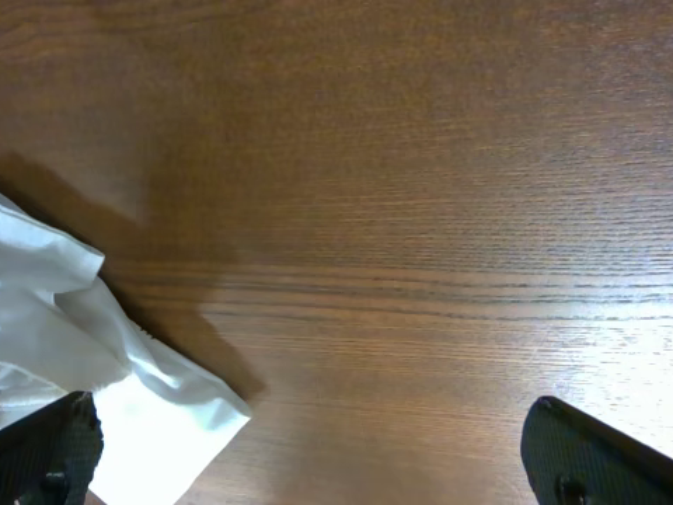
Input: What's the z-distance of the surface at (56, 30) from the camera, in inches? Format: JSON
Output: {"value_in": 9.4}
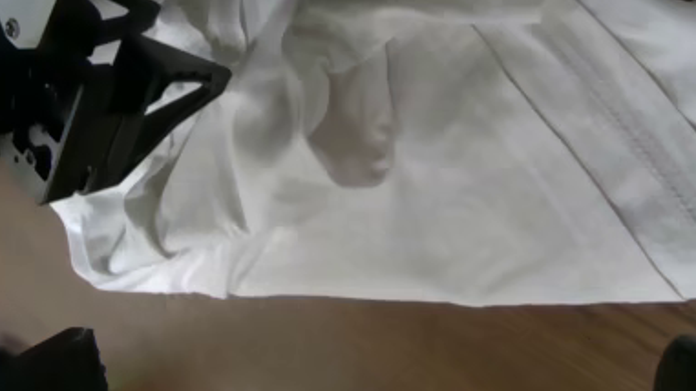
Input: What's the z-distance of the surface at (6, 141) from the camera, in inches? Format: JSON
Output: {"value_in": 9.0}
